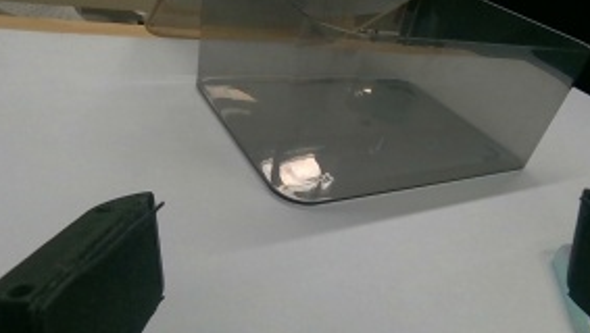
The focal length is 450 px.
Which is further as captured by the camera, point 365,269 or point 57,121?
point 57,121

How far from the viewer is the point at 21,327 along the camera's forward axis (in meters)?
0.057

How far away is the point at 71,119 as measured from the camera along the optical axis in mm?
277

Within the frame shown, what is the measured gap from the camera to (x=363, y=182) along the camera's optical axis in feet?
0.854

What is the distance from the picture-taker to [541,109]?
306mm

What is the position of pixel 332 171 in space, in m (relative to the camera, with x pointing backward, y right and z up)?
(-0.245, 0.021, -0.003)

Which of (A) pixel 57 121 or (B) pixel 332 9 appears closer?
(A) pixel 57 121

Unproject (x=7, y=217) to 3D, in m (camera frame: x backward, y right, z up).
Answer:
(-0.201, -0.125, -0.022)

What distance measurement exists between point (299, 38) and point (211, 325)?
130 millimetres

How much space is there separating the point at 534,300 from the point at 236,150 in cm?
18.7

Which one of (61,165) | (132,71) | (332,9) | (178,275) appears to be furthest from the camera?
(332,9)

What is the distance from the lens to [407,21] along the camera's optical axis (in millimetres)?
429

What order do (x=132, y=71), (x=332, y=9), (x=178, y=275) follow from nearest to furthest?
1. (x=178, y=275)
2. (x=132, y=71)
3. (x=332, y=9)

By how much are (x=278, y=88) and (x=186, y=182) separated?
0.233ft

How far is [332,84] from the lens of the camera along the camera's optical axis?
0.215 metres

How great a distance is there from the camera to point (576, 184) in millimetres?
342

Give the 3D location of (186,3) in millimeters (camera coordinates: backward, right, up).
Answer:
(-378, -88, 133)

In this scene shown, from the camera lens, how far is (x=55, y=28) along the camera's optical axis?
0.392 metres

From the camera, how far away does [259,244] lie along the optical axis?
217 mm

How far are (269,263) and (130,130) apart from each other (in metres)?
0.131

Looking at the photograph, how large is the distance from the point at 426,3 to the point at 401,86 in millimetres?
228

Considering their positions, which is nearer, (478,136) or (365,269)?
(365,269)

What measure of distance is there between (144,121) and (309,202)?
0.120 metres
